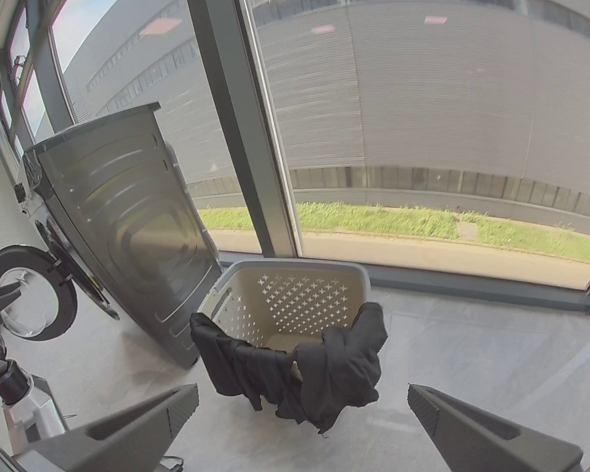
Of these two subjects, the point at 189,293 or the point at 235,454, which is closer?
the point at 235,454

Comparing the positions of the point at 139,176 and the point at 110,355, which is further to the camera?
the point at 110,355

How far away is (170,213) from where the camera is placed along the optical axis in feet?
2.144

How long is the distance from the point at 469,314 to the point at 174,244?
1.046 meters

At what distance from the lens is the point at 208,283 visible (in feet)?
2.623

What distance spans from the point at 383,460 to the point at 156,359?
3.025 feet

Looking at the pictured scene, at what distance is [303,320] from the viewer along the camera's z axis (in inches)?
24.20

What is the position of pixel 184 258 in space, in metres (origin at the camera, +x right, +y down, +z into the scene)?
(-0.365, 0.065, 0.702)

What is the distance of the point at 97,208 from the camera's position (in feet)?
1.440

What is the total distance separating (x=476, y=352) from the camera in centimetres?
53.3

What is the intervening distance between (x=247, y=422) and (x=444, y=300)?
0.814m

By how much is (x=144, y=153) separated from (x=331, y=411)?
0.769 metres

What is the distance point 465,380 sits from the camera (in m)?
0.474

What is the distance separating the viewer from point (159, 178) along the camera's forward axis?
610mm

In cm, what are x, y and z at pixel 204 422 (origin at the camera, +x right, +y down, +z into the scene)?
(-30.0, 58.7, 54.0)

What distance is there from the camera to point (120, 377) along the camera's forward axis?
719mm

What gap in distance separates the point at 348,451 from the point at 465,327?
1.831 feet

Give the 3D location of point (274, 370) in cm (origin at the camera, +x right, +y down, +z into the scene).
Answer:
(-3.8, 23.5, 35.1)

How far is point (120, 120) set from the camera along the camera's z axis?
48.0cm

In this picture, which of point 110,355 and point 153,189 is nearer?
point 153,189

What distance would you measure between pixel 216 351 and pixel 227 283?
203 millimetres
